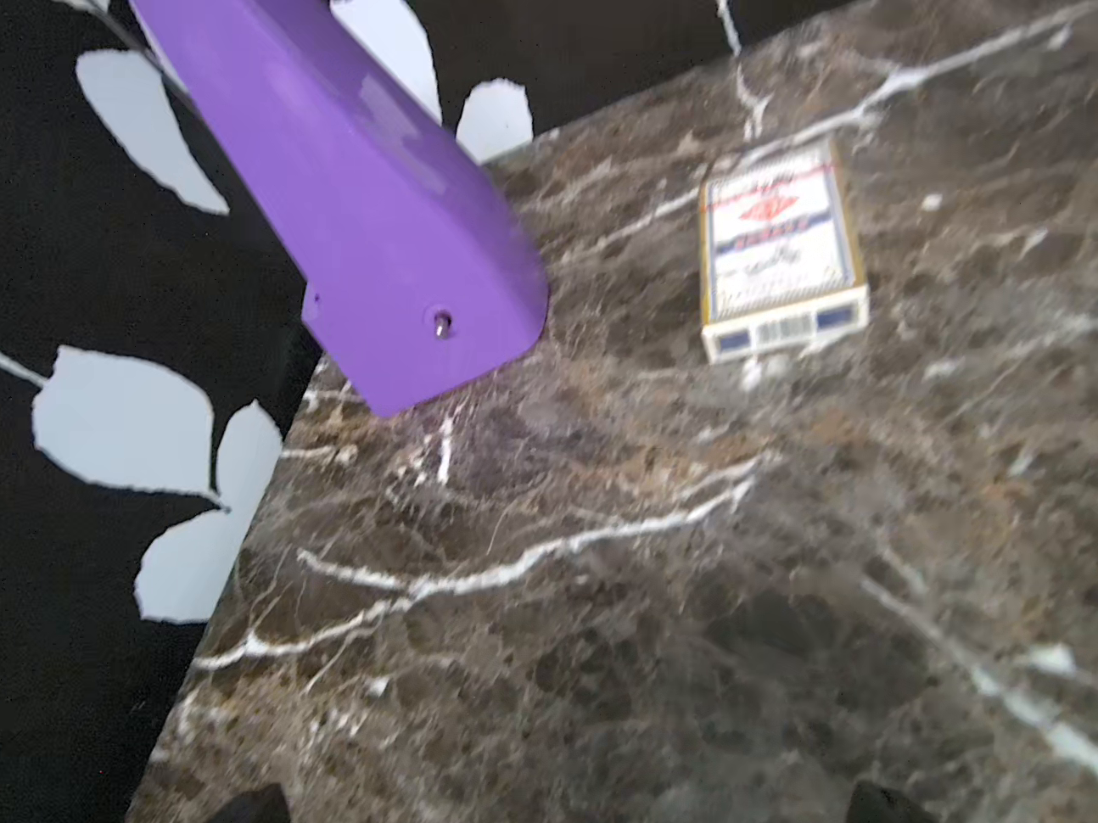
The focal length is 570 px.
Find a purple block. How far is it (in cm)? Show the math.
Pixel: (371, 219)
Opposite edges: (263, 211), (433, 117)
Size in the image = √((433 - 263)² + (211 - 117)²) = 194 px
Physical size ≈ 7.7 cm
Distance from the camera = focal length · physical size / size in the image = 570 · 7.7 / 194 = 22.6 cm
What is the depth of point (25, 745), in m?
0.259
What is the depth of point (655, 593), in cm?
20.0
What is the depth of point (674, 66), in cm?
36.3
